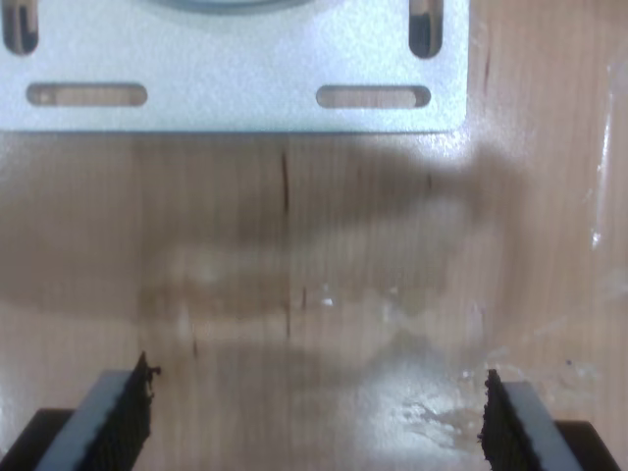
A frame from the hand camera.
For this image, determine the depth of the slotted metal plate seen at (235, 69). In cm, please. 17.6 cm.
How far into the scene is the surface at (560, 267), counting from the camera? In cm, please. 19.0 cm.
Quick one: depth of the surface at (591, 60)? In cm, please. 18.2 cm.
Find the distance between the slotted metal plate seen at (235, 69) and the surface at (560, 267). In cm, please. 11.7 cm.
